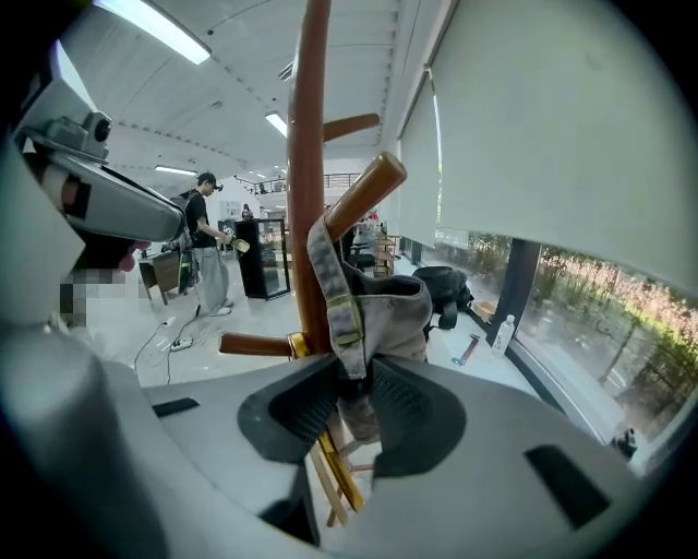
Estimate the peg located at (366, 198)'s real width, not how big it looks in the image. Give it in centimeters. Tell me briefly.
Just about 2.1 cm.
Measure the straight-line distance from the bag located at (382, 311) to the peg located at (366, 198). Give it in centimeters. Tell me briefly.
Straight line: 7.5 cm.
So how far away from us is the peg located at (366, 198) in this picture in centimeters? Tell me briefly.
About 10.1 cm.
